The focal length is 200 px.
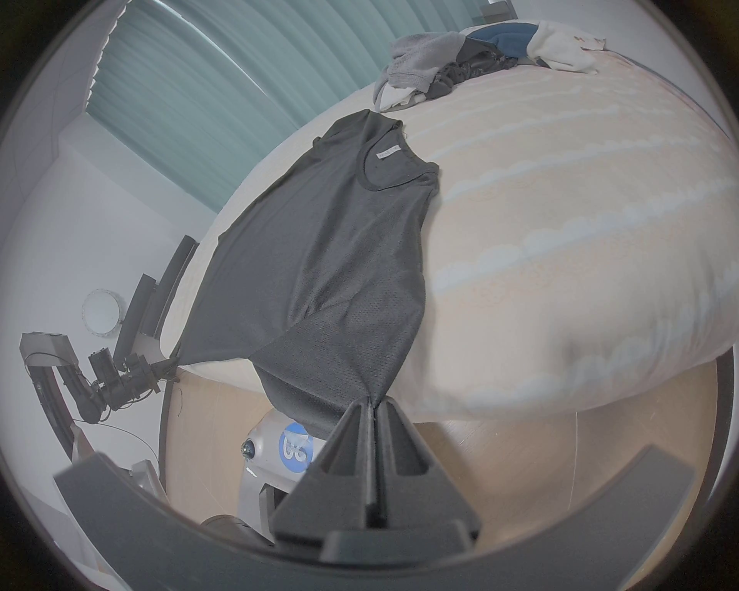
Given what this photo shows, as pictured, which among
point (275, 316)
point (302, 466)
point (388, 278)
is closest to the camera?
point (388, 278)

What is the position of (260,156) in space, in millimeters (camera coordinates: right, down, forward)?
(-1030, -1313, 1515)

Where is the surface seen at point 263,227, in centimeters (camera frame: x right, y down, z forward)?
(-20.1, -12.9, 34.5)

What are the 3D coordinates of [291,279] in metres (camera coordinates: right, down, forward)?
(-0.088, -0.018, 0.220)

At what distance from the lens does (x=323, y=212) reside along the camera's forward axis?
0.228m

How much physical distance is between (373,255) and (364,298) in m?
0.041

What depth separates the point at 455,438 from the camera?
384 mm

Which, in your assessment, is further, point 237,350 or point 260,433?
point 260,433

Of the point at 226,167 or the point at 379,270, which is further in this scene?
the point at 226,167

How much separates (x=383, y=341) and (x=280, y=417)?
38.2cm

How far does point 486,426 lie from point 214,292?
26.42 inches

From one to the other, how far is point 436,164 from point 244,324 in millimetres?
299

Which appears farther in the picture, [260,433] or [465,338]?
[260,433]

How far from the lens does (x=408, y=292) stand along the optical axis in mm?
121

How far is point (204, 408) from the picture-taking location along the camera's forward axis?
40.19 inches

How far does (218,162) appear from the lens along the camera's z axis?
4.915 feet

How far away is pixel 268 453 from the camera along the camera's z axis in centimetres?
31.6

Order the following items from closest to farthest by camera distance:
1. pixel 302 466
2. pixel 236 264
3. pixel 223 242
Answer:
pixel 302 466 → pixel 236 264 → pixel 223 242

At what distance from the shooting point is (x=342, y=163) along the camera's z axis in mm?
278

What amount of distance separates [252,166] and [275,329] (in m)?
2.188

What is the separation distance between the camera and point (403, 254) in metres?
0.138

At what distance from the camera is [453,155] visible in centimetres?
16.8

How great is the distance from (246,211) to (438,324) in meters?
0.562
